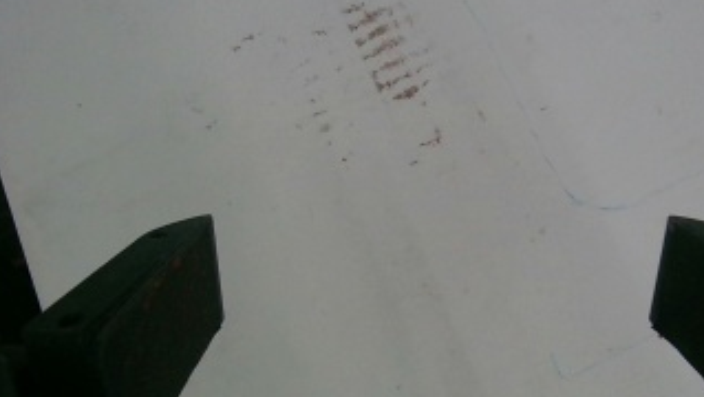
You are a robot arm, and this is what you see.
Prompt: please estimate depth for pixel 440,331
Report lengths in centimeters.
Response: approximately 26.5 centimeters

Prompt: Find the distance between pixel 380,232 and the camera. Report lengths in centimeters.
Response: approximately 27.7 centimeters

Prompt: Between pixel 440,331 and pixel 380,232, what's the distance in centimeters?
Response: approximately 6.5 centimeters

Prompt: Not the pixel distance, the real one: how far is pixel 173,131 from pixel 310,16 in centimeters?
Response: approximately 11.0 centimeters

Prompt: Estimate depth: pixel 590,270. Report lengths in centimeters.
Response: approximately 26.8 centimeters

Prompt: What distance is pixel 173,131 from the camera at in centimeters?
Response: approximately 29.5 centimeters

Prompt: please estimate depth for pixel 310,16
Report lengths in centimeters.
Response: approximately 30.6 centimeters

